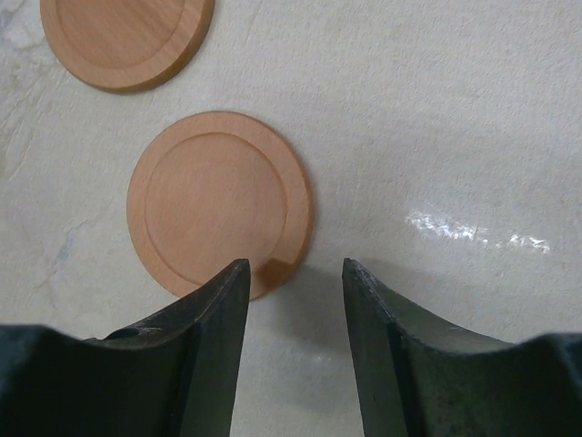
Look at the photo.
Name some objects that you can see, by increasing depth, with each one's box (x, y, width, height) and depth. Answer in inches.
- round wooden coaster: [127, 112, 187, 187], 6.5 in
- round wooden coaster: [40, 0, 174, 92], 6.7 in

